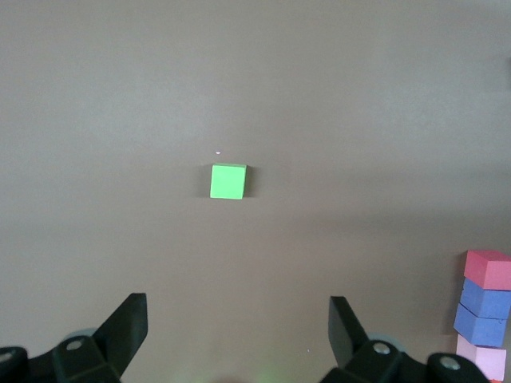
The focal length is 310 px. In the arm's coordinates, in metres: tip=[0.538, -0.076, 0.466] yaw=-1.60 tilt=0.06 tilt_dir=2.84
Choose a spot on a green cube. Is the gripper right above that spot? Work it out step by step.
Green cube: pixel (227, 175)
Where the gripper would land: (256, 193)
Gap right in the image ~ -0.050 m
Gap up in the image ~ 0.041 m
Image right, in the arm's axes = (cos(yaw), sin(yaw)) = (cos(-1.60), sin(-1.60)) = (-0.029, -1.000)
Image up, in the arm's axes = (-sin(yaw), cos(yaw)) = (1.000, -0.029)
Move = gap right * image right + gap up * image up = -0.050 * (-0.029, -1.000) + 0.041 * (1.000, -0.029) = (0.042, 0.049) m
Target = tip + move = (0.538, -0.076) + (0.042, 0.049) = (0.580, -0.027) m
Distance to move = sqrt(0.042**2 + 0.049**2) = 0.065 m
Lined up (within 0.02 m)? 0.065 >= 0.02, so no
